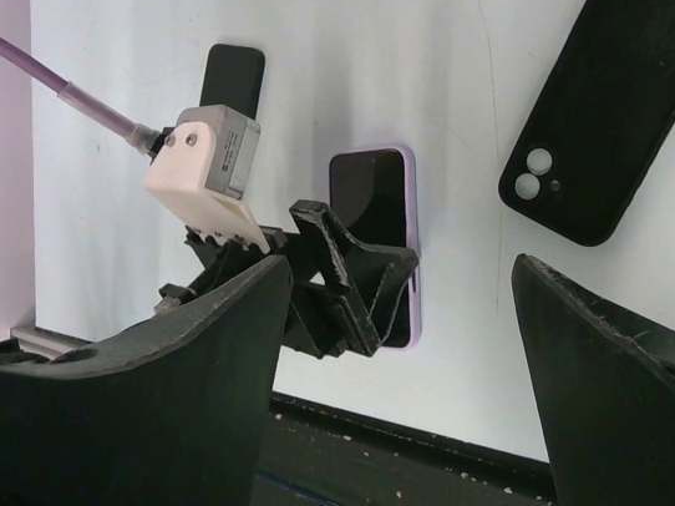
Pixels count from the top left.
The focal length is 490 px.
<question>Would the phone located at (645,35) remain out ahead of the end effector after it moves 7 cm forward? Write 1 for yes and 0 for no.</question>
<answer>1</answer>
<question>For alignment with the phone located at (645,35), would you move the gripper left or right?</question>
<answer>Right, judging by the image.</answer>
